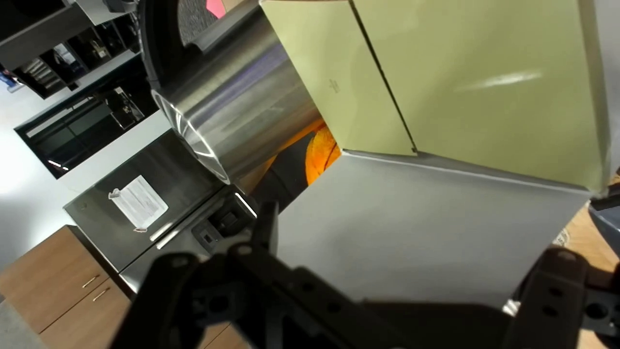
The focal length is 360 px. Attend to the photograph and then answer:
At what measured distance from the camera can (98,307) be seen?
2254 mm

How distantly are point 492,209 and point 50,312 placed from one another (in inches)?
110.12

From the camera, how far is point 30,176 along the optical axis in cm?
427.5

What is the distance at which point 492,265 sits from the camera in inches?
4.97

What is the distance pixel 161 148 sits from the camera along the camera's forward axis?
2338 mm

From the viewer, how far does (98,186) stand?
2.268 metres

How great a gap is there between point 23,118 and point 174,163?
351.2cm

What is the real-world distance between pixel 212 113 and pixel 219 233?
6.571 ft

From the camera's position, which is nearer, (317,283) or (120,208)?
(317,283)

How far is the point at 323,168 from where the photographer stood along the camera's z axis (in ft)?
1.632

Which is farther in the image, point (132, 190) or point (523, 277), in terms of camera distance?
point (132, 190)

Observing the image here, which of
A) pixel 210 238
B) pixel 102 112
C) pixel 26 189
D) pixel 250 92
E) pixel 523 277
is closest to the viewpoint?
pixel 523 277

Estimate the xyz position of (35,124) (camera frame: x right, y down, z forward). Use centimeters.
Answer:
(-345.6, -62.3, 447.0)

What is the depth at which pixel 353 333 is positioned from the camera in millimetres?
72

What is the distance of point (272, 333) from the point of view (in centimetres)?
9.6

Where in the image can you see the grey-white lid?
(412, 223)

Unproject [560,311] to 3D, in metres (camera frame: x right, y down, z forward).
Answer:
(0.059, 0.032, 0.083)

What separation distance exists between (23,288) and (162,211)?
3.245 feet
